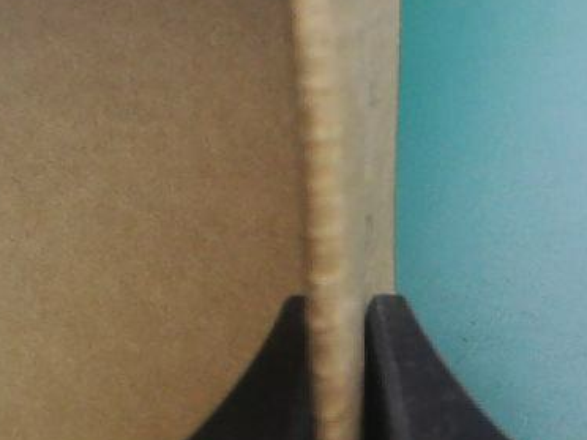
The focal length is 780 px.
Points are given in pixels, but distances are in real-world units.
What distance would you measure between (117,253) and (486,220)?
11.25 inches

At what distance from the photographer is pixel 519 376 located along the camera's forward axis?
412 millimetres

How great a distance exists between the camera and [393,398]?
9.0 centimetres

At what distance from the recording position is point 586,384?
0.40 metres

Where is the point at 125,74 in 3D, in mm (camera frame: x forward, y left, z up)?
(200, 43, 37)

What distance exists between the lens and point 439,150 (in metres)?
0.47

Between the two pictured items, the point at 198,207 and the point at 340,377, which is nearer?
the point at 340,377

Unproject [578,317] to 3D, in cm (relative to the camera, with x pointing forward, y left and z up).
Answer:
(41.5, -15.1, -5.2)

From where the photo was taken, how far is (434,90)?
49.0 cm

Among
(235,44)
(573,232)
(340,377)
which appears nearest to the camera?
(340,377)

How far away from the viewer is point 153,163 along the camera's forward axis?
0.20 metres

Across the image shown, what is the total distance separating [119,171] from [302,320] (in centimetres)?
11.2

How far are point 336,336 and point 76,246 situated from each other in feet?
0.45

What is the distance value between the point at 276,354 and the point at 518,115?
15.80 inches

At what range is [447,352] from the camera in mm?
427

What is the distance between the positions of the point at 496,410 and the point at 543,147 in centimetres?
15.5

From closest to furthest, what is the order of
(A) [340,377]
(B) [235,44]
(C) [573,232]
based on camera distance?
(A) [340,377] < (B) [235,44] < (C) [573,232]

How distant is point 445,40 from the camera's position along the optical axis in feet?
1.65

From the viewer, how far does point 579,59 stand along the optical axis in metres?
0.47

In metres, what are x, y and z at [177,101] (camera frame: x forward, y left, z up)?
(0.197, 0.029, 0.030)

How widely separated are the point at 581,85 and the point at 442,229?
0.409ft

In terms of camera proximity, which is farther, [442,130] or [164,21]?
[442,130]

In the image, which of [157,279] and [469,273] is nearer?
[157,279]
